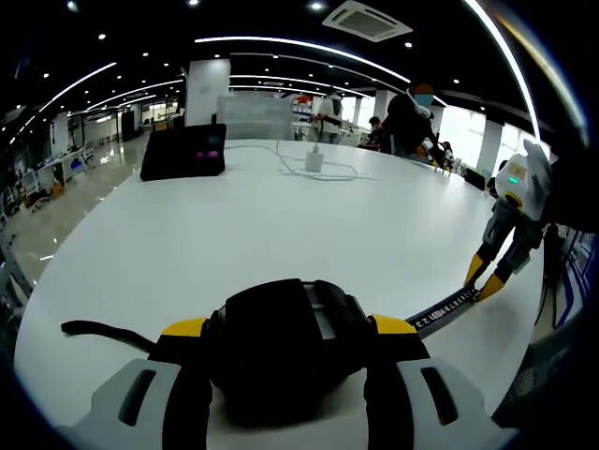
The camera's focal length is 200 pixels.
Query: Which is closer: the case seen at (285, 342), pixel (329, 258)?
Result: the case seen at (285, 342)
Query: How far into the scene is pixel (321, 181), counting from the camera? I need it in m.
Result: 0.471 m
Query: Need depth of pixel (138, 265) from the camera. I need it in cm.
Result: 17.7 cm
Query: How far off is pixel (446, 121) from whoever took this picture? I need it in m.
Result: 3.705 m
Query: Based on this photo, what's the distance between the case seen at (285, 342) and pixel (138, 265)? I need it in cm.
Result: 21.2 cm
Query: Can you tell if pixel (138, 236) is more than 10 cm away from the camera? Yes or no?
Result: yes
